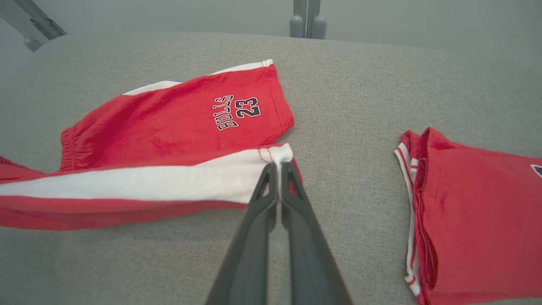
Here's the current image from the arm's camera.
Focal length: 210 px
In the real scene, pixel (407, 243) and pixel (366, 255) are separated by 1.8 in, point to point.
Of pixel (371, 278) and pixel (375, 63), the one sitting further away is pixel (375, 63).
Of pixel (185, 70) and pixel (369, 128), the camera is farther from pixel (185, 70).
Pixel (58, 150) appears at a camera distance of 11.7 in.
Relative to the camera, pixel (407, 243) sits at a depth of 8.6 in.
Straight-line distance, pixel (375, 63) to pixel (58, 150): 19.9 in.
